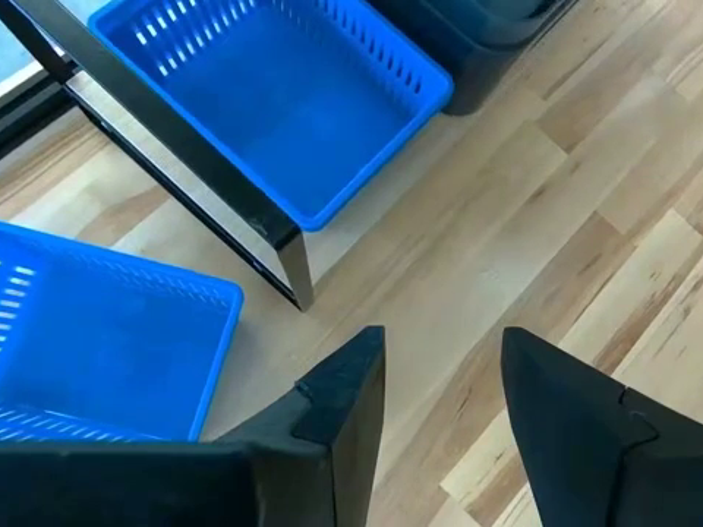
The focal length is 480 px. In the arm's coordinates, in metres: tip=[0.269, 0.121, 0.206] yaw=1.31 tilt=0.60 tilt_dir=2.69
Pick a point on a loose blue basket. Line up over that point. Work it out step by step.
Loose blue basket: pixel (71, 337)
Spot straight below the gripper: (382, 372)
Offset right in the picture ≈ -0.199 m
Offset up in the picture ≈ 0.020 m
Picture right, in the arm's axes = (cos(yaw), sin(yaw)) = (cos(1.31), sin(1.31)) = (0.258, 0.966)
Picture up, in the arm's axes = (-sin(yaw), cos(yaw)) = (-0.966, 0.258)
Move = offset right * picture right + offset up * picture up = -0.199 * (0.258, 0.966) + 0.020 * (-0.966, 0.258) = (-0.071, -0.187) m
Target = tip + move = (0.269, 0.121) + (-0.071, -0.187) = (0.198, -0.066) m
Length of the move = sqrt((-0.071)^2 + (-0.187)^2) = 0.200 m
Lined up before the move (within 0.02 m)? 0.200 >= 0.02, so no
